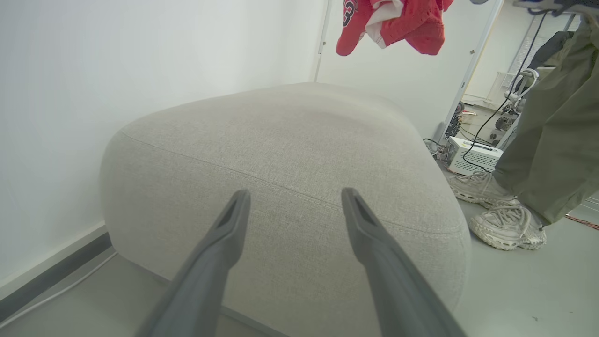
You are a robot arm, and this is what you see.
depth at the surface at (483, 152) (centimetres): 116.7
distance from camera to the surface at (424, 242) (centimetres): 23.3
red garment pixel: (398, 23)
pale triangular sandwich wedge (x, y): Not in the image
